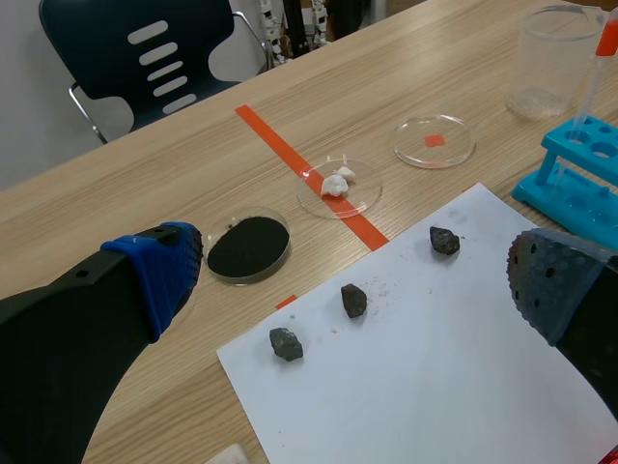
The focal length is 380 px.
| the point at <365, 160> depth estimate | 0.43 metres. |
| the point at <570, 134> depth from viewpoint | 0.31 metres. |
| true distance the point at <266, 78> to the point at <144, 256> | 0.55 metres. |
| the point at <266, 78> depth (from camera) | 0.58 metres. |
| depth at the point at <379, 391> | 0.27 metres. |
| the point at <461, 377> depth estimate | 0.27 metres. |
| line length the point at <570, 134> to the point at <461, 377> | 0.22 metres. |
| shallower of the point at <362, 327> and the point at <144, 256> | The point at <144, 256>. |
